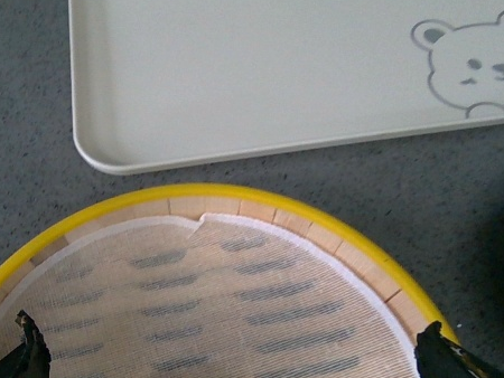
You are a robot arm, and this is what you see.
The tray at pixel 199,84 lies ahead of the gripper tips, along the gripper axis, by twenty-seven centimetres.
To face the tray at pixel 199,84 head-on, the arm should shift in its camera frame up.
